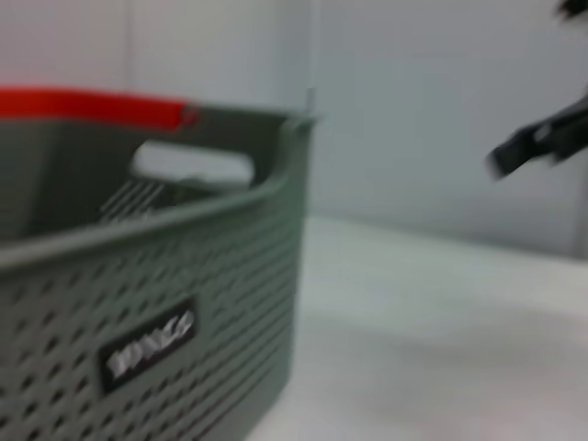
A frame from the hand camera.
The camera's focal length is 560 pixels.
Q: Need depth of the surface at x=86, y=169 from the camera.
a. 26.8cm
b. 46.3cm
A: b
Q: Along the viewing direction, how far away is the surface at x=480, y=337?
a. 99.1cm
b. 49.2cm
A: b
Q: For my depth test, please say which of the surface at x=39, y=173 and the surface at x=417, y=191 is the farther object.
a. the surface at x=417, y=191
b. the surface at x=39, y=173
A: a
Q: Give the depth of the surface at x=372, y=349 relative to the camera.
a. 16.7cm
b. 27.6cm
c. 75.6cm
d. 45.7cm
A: d
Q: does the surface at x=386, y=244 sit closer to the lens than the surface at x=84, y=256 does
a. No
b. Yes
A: a
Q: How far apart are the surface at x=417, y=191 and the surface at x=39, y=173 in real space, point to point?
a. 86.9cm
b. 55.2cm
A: b
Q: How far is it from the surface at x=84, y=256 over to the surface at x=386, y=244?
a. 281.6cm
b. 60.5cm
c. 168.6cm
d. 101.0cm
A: b
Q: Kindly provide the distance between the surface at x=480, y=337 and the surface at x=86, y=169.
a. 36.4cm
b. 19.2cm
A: a
